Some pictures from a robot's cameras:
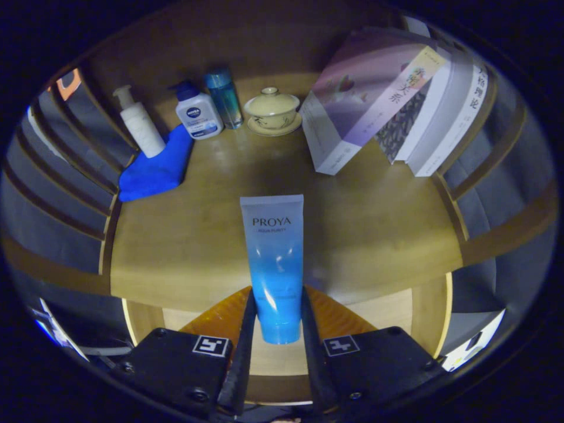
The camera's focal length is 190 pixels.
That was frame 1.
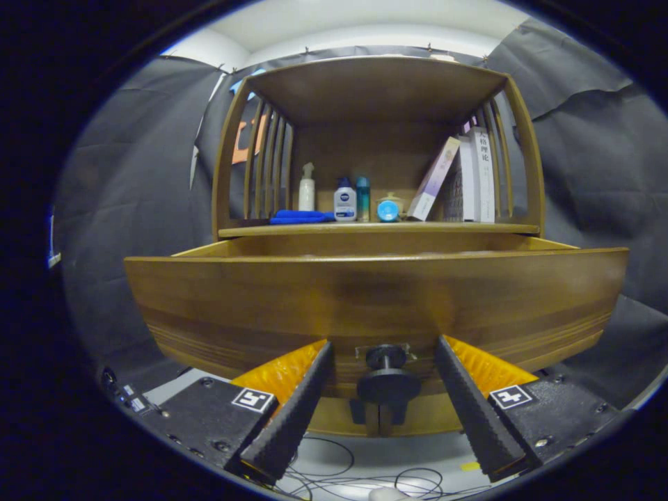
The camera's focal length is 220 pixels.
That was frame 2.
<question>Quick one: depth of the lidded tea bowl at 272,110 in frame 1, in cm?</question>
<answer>23.1 cm</answer>
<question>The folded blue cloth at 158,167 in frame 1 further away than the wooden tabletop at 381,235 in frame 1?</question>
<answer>yes</answer>
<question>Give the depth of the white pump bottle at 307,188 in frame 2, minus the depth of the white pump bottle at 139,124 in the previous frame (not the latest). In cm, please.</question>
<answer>40.2 cm</answer>
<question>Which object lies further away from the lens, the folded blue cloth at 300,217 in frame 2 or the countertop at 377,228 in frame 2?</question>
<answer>the folded blue cloth</answer>
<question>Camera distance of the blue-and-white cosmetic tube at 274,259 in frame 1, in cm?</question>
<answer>11.0 cm</answer>
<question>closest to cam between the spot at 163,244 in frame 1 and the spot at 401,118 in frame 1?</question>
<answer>the spot at 401,118 in frame 1</answer>
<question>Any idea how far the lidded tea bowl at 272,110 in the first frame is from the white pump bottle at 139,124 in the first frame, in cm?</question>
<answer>23.1 cm</answer>
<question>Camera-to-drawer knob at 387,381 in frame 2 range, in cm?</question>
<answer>10.1 cm</answer>
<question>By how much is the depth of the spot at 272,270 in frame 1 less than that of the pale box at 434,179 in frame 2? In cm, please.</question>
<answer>31.5 cm</answer>
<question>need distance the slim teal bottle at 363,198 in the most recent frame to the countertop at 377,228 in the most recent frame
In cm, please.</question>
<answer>34.5 cm</answer>
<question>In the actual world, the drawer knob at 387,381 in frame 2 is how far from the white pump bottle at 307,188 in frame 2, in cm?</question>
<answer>60.0 cm</answer>
